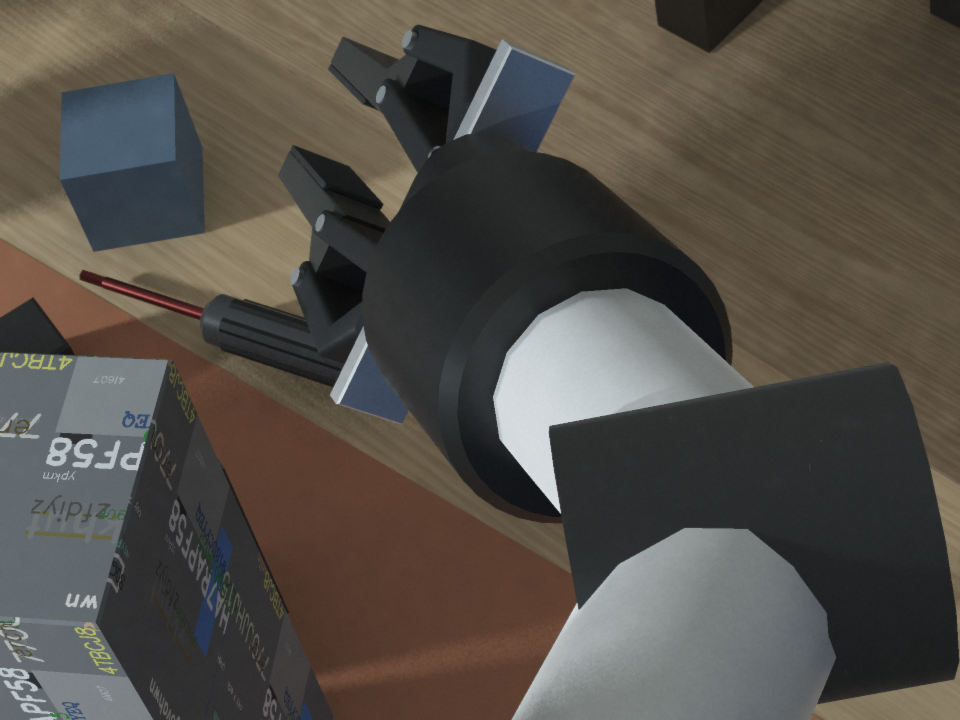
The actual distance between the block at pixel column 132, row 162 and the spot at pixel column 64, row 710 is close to 30.7 centimetres.
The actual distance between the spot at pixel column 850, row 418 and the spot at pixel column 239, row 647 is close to 26.7 centimetres.
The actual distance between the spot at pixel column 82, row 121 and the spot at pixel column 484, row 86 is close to 34.0 centimetres.
